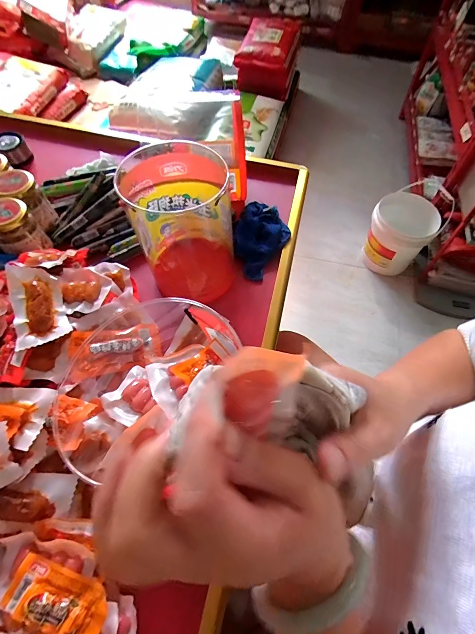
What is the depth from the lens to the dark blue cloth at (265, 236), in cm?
55.4
